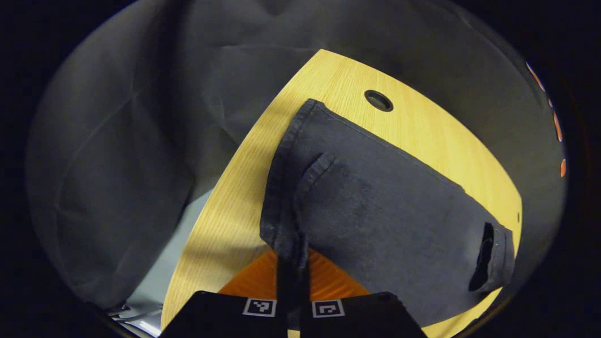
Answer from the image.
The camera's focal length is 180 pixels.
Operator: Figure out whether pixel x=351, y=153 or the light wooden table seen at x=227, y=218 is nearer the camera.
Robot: The closer one is the light wooden table seen at x=227, y=218.
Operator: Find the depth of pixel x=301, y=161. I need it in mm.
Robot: Somewhere near 214 mm.
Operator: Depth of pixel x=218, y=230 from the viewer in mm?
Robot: Close to 165 mm.
